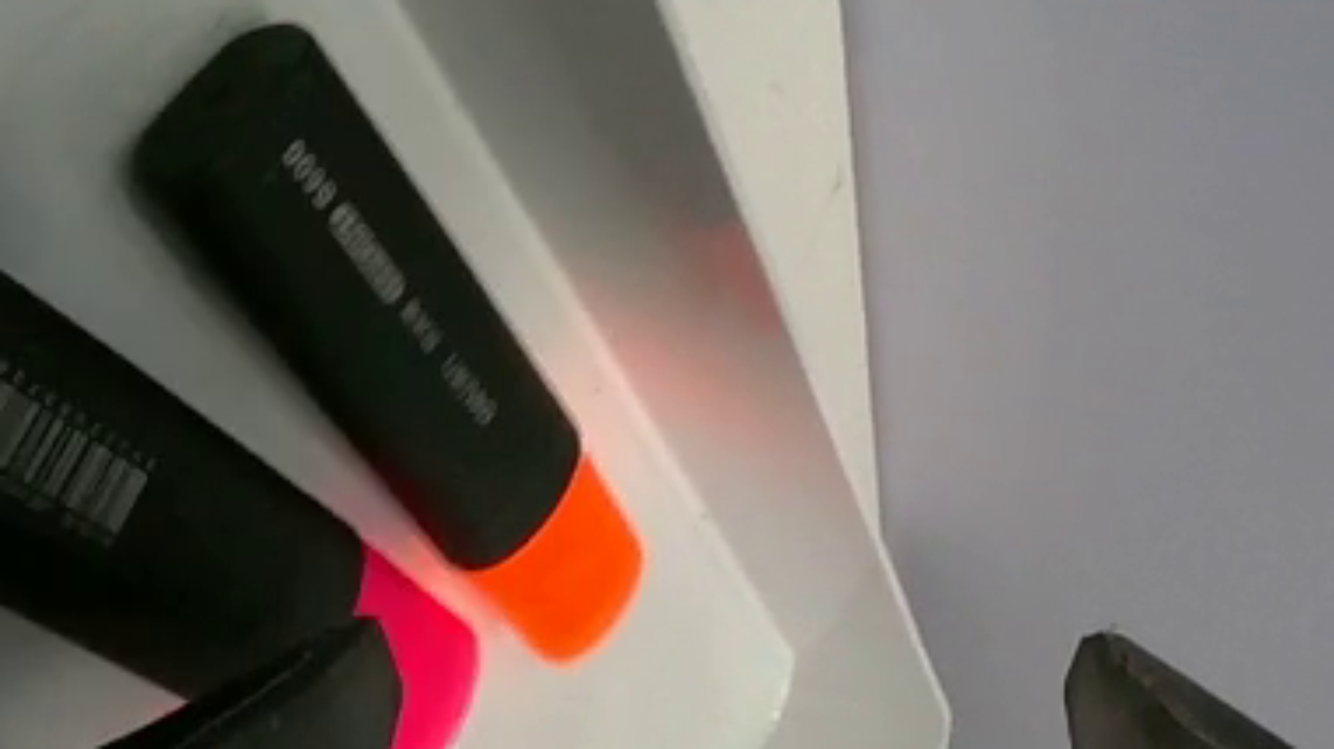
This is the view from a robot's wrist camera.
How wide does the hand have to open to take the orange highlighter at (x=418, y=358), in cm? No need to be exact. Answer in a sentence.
Side to side, the width of the orange highlighter at (x=418, y=358) is about 2 cm.
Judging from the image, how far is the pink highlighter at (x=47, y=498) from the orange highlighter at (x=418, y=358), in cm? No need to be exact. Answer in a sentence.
A straight line from the pink highlighter at (x=47, y=498) to the orange highlighter at (x=418, y=358) would be 5 cm long.
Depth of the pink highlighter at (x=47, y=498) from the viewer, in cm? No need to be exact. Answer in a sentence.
From where the picture was taken, the pink highlighter at (x=47, y=498) is about 12 cm away.
